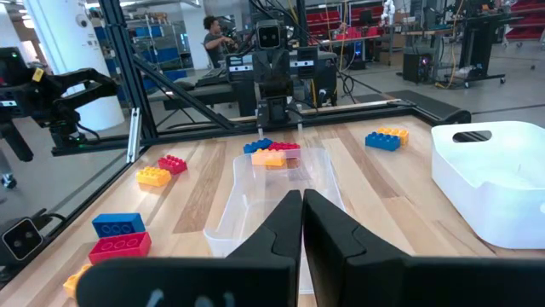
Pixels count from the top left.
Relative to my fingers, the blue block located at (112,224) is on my left.
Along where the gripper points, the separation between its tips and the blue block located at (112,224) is 22.6 cm.
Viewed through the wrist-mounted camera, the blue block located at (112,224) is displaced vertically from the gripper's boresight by 17.1 cm down.
